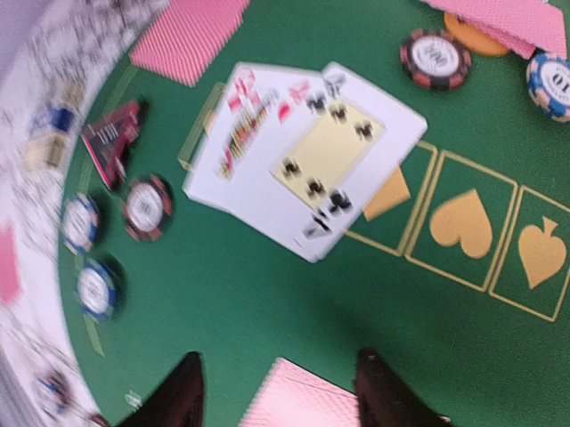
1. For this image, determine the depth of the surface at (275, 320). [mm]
144 mm.
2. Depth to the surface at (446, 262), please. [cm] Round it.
12 cm.
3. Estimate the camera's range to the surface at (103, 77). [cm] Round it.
23 cm.
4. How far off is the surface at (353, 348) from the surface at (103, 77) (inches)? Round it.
11 in.
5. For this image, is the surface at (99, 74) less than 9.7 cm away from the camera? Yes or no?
No.
